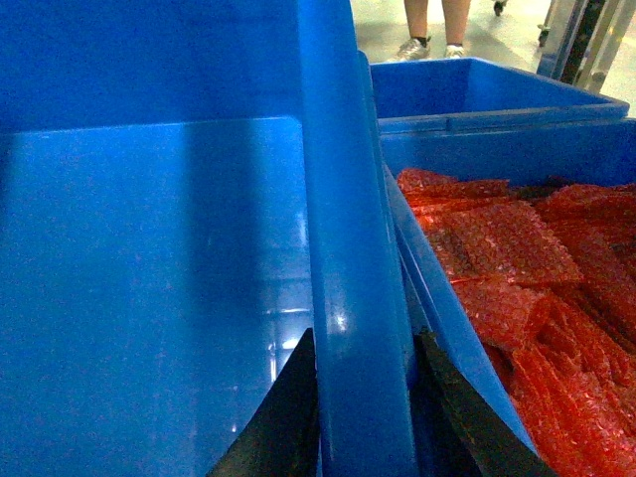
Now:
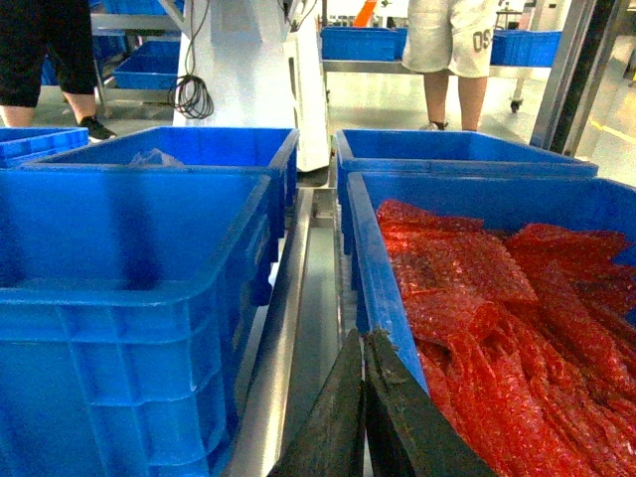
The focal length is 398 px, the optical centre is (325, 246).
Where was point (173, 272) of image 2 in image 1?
hidden
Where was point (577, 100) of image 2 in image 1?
[596, 16]
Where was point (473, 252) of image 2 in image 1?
[506, 225]
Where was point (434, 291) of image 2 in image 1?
[475, 280]
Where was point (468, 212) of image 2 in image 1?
[489, 169]
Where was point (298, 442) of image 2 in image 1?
on the gripper
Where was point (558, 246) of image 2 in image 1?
[594, 207]
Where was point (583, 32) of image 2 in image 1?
out of view
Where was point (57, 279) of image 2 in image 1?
hidden
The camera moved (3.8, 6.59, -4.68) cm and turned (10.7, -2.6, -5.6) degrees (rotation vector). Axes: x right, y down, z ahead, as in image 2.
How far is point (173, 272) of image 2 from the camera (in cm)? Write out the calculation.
In image 1: hidden, so can't triangulate
Estimated depth ≈ 57.0 cm
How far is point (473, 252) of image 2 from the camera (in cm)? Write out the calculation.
In image 1: (506, 225)
Lens distortion: small
With the camera's turn undone = (506, 225) rotated by (-10.7, 2.6, 5.6) degrees = (528, 319)
Disparity in y = 319 − 252 = 67 px
Pixels from centre = 319 − 246 = 73 px
Depth = (focal length × move down − pixels from centre × move ahead) ÷ disparity = (398 × 6.59 − 73 × (-4.68)) ÷ 67 = (2622.82 − (-341.64)) ÷ 67 = 2964.46 ÷ 67 = 44.2 cm
